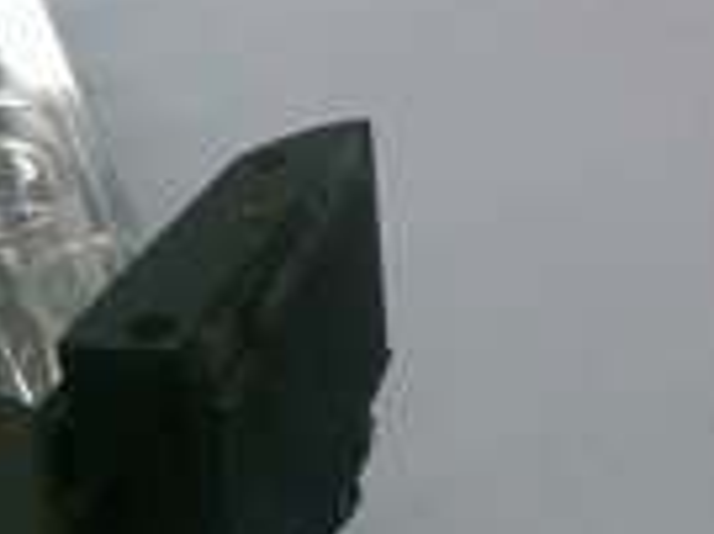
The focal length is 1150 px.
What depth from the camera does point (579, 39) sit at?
329mm

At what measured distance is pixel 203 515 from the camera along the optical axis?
2.95 inches

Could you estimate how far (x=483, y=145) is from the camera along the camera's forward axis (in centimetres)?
30.2

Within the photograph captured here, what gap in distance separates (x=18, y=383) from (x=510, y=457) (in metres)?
0.110

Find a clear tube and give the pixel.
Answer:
[39,261]

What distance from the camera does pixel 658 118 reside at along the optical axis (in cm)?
30.9

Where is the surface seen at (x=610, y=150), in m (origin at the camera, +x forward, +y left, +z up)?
(0.302, -0.068, 0.031)

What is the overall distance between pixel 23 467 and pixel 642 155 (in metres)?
0.252

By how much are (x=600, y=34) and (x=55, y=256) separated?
196 mm

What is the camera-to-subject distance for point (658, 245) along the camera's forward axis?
28.1 centimetres

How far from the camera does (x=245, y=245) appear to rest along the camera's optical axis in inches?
3.23

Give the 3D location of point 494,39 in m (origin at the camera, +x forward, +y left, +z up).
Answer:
(0.329, -0.040, 0.066)

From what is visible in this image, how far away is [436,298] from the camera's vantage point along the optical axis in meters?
0.272

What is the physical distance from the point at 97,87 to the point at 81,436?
251mm

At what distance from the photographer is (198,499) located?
0.075 m
